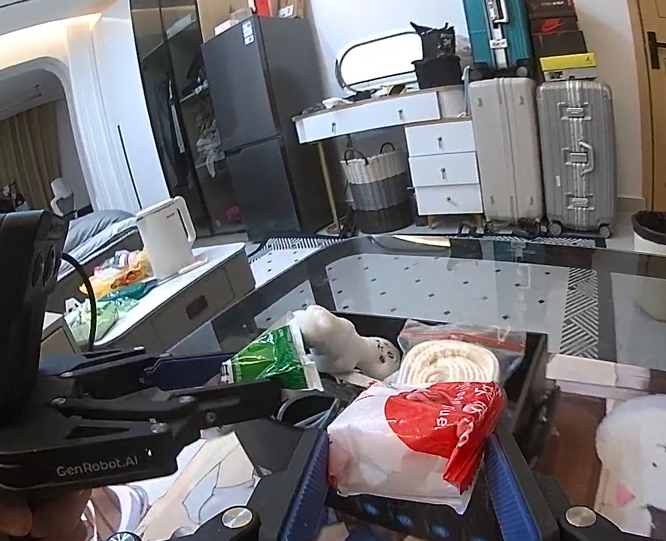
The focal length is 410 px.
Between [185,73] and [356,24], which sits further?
[185,73]

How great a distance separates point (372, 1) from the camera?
6.964 feet

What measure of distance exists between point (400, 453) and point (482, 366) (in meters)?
0.120

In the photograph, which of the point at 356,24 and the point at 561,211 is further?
the point at 356,24

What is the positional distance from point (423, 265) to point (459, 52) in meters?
1.682

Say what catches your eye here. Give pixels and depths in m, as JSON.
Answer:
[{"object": "printed anime mat", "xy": [641, 452], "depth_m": 0.190}, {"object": "white plush toy", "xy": [342, 338], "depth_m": 0.242}, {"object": "white kettle", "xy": [165, 238], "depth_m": 1.201}, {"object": "red-and-white soft packet", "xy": [415, 432], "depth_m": 0.107}]

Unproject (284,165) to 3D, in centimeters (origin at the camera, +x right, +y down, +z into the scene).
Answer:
(-29.9, -62.1, 236.5)

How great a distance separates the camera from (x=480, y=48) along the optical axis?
5.281 ft

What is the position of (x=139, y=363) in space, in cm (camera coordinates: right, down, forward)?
(-11.4, 4.8, 21.5)

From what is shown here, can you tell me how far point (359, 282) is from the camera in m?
0.578

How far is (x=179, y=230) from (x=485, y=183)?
4.485 ft

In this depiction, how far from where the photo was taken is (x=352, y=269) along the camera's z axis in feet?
2.059

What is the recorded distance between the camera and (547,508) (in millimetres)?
65

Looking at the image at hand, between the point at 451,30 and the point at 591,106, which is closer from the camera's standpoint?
the point at 591,106

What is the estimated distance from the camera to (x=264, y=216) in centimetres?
263.8

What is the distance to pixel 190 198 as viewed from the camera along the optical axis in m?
3.087

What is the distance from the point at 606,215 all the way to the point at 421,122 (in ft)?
3.209

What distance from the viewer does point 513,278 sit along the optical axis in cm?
48.8
